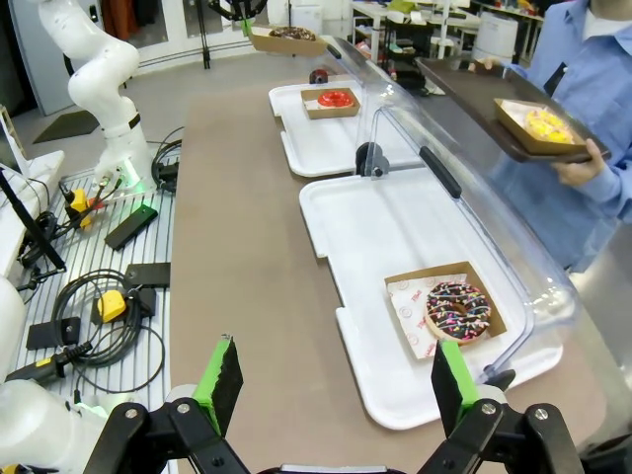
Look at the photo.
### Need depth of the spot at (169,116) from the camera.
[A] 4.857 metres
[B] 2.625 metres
B

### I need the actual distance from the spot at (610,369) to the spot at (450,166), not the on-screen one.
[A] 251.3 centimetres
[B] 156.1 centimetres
B

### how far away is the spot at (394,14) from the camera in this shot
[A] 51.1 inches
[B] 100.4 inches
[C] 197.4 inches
B

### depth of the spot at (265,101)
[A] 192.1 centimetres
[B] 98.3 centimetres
B

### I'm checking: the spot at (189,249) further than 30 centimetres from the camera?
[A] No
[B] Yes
B

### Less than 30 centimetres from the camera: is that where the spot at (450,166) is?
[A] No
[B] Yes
A

